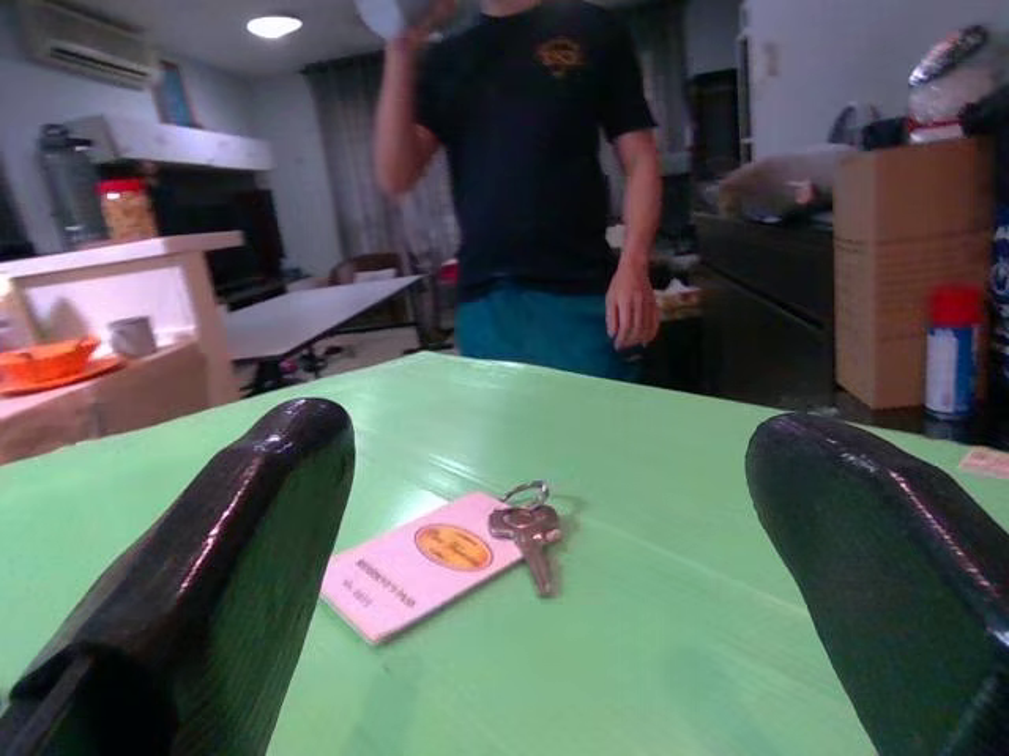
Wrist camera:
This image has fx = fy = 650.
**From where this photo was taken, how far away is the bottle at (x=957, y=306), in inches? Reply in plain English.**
Measured from the camera, the bottle at (x=957, y=306) is 34.5 in away.

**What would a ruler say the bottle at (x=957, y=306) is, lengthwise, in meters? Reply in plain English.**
End to end, the bottle at (x=957, y=306) spans about 0.190 m.

